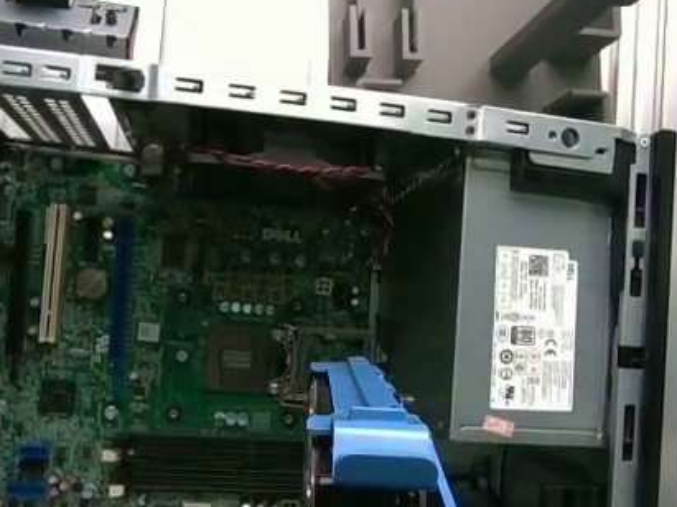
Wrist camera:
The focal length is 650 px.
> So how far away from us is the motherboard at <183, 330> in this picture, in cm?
It's roughly 41.8 cm from the lens.
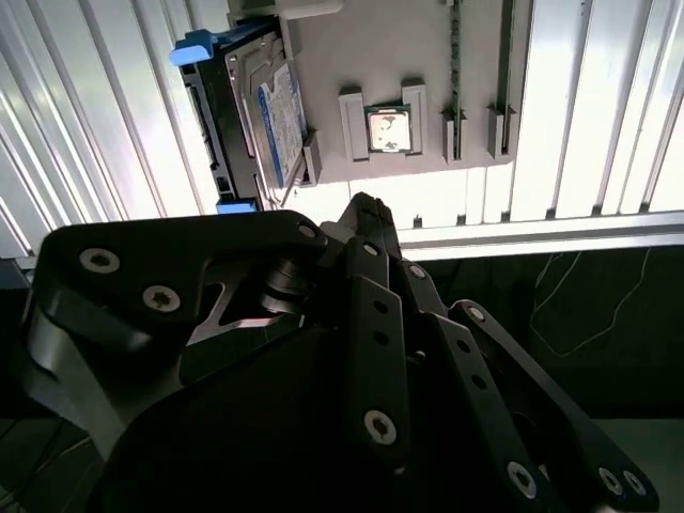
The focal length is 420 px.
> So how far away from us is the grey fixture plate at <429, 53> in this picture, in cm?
It's roughly 30.8 cm from the lens.
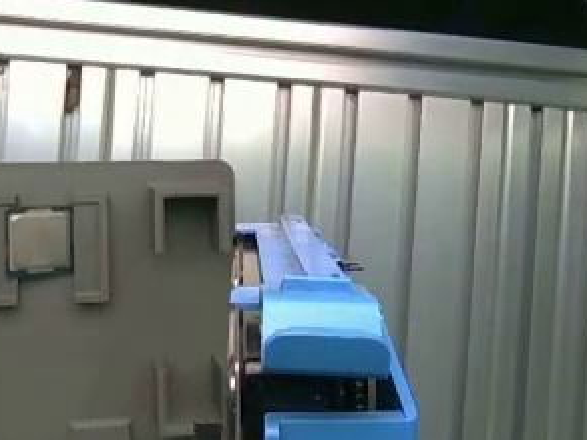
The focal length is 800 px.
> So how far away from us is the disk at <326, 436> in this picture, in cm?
It's roughly 10.9 cm from the lens.
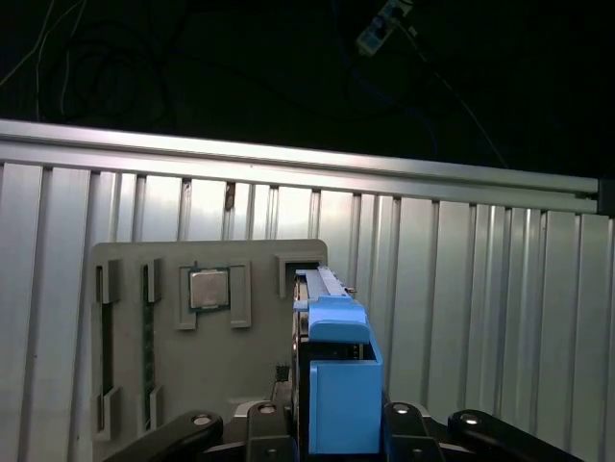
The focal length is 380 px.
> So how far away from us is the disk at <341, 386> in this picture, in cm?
It's roughly 10.8 cm from the lens.
